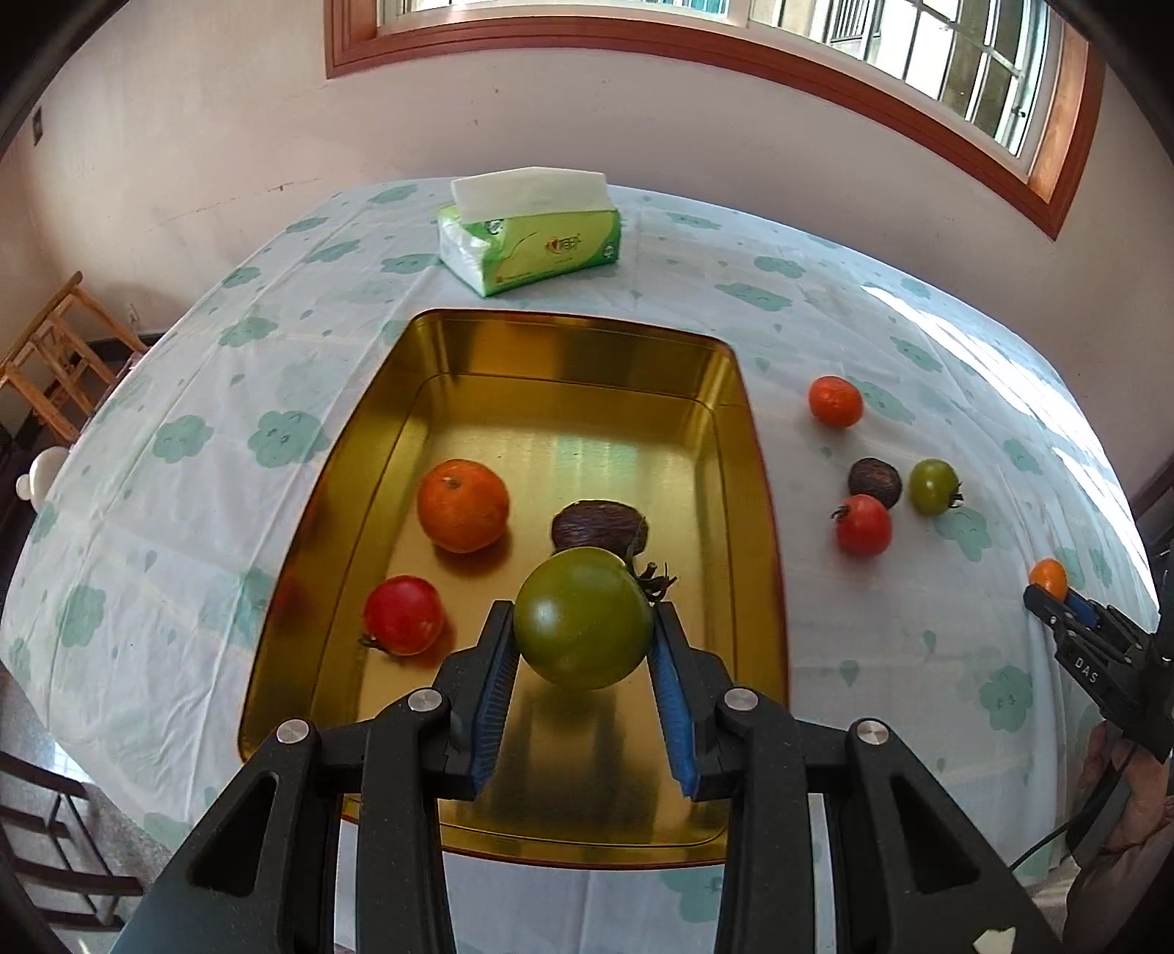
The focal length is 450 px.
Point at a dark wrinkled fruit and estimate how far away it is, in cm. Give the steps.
Location: (597, 525)
Edges: (552, 522), (648, 534)
Size in the image = √((648 - 552)² + (534 - 522)²) = 97 px
Real size ≈ 4.0 cm
Distance = focal length × real size / size in the image = 450 × 4.0 / 97 = 18.6 cm
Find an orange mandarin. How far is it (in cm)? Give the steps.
Location: (464, 505)
Edges: (462, 459), (462, 555)
Size in the image = 555 - 459 = 96 px
Real size ≈ 4.0 cm
Distance = focal length × real size / size in the image = 450 × 4.0 / 96 = 18.8 cm
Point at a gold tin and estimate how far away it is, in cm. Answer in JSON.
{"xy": [740, 412], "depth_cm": 20.6}
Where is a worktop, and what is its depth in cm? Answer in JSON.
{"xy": [220, 412], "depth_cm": 23.9}
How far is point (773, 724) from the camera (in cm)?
6.8
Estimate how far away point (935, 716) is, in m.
0.161
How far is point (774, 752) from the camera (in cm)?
6.1
